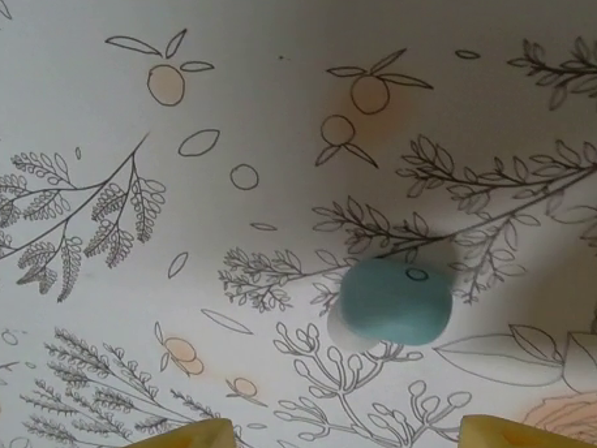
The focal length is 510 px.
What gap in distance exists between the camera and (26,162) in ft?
0.41

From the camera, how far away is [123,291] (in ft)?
0.45

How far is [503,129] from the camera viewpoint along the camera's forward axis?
0.08 metres

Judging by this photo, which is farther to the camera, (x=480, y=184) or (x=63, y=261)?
(x=63, y=261)

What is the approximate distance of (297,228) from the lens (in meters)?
0.10

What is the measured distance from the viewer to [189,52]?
0.313ft

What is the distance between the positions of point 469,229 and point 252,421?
9.0 centimetres

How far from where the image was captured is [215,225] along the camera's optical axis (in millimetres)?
114

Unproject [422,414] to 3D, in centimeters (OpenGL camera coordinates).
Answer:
(3.0, -4.6, -11.9)

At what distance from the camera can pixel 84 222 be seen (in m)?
0.13

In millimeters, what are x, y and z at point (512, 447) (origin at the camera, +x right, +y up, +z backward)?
(32, -34, -72)

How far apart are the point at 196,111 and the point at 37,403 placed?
0.14 metres

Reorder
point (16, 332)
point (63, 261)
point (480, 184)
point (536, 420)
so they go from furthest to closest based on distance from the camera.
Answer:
point (16, 332) → point (63, 261) → point (536, 420) → point (480, 184)

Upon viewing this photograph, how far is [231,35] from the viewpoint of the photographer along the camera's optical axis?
0.09m

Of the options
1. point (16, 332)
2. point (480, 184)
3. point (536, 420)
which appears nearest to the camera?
point (480, 184)

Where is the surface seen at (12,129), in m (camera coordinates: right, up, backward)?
(-0.065, 0.022, -0.123)

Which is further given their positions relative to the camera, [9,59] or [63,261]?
[63,261]

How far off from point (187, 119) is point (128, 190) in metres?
0.03

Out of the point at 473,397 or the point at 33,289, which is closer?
the point at 473,397

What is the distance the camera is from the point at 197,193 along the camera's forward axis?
0.11m

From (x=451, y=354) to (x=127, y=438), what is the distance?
126 millimetres

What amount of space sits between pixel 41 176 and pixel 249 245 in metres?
0.06
